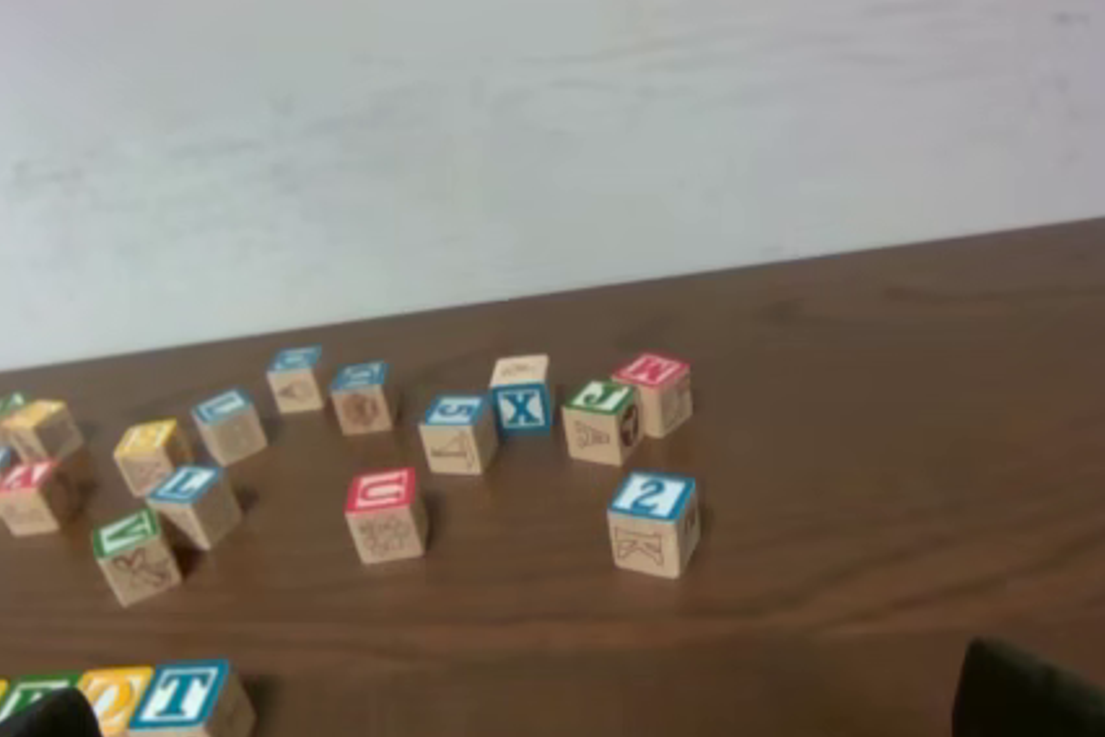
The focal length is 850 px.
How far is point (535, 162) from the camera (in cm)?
57.2
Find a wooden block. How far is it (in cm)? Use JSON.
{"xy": [654, 504], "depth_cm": 34.2}
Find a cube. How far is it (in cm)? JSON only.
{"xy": [460, 434], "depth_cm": 42.6}
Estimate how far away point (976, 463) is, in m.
0.373
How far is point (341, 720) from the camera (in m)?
0.316
